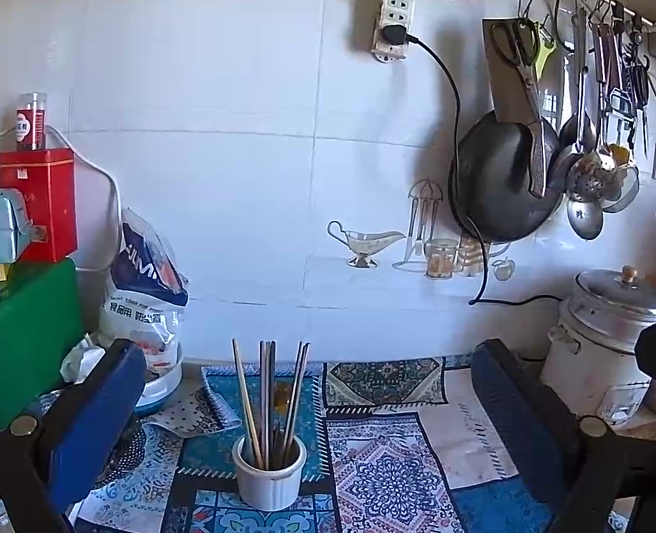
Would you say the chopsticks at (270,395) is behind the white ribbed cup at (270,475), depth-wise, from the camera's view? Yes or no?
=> yes
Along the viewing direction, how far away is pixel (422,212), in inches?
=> 25.7 in
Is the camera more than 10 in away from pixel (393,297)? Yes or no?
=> yes
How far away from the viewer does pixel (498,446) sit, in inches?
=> 23.2 in
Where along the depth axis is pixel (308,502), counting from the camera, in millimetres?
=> 473 mm
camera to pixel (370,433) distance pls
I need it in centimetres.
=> 62.6 cm
